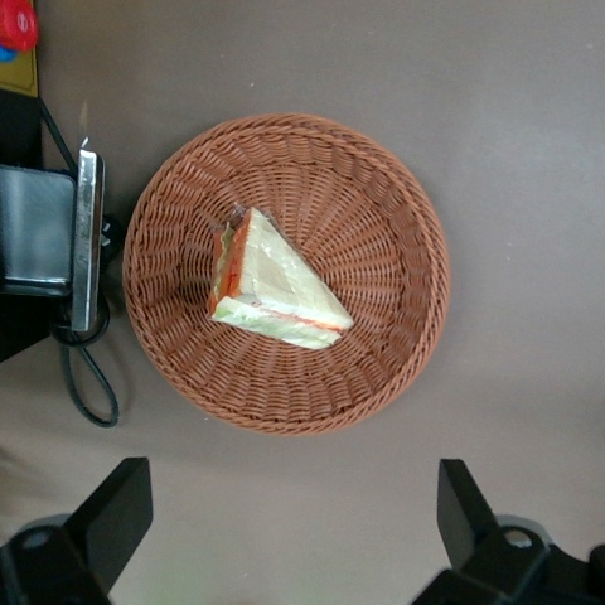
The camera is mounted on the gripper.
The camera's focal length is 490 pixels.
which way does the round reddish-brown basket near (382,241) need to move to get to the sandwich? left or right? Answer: left
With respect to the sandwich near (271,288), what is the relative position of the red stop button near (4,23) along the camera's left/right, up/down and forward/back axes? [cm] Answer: 19.5 centimetres left, then 19.5 centimetres up, then 2.4 centimetres back
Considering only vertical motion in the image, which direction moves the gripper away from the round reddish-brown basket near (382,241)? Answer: down
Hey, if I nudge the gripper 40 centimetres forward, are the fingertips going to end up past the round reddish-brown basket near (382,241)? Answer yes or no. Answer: yes
